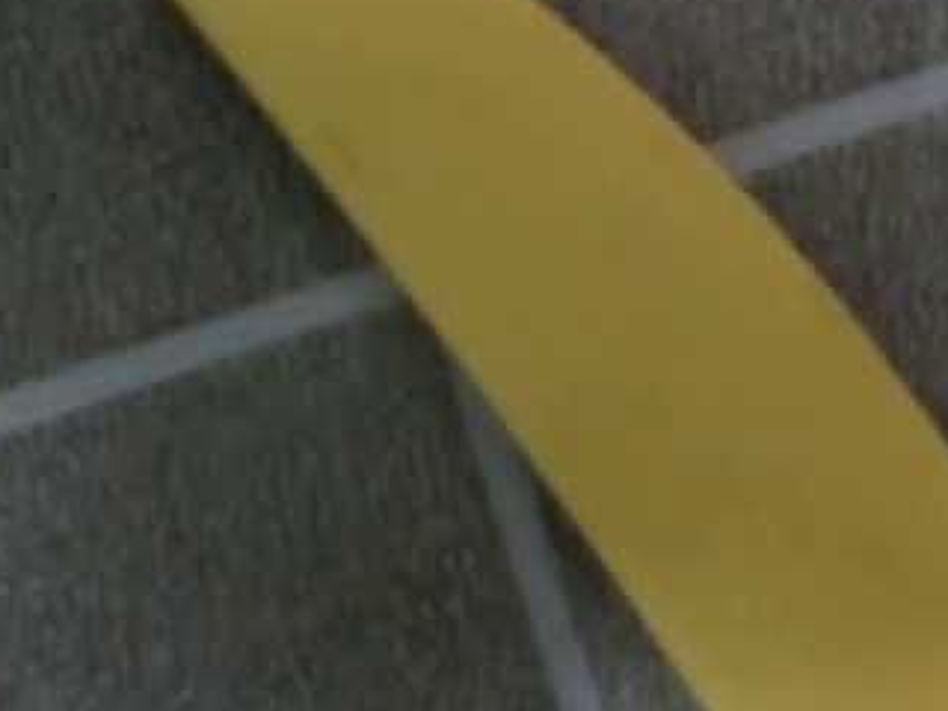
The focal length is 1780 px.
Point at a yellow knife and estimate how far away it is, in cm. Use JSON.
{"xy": [602, 356], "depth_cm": 11.7}
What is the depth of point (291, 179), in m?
0.12
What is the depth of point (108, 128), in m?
0.12
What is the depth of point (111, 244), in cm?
12.1
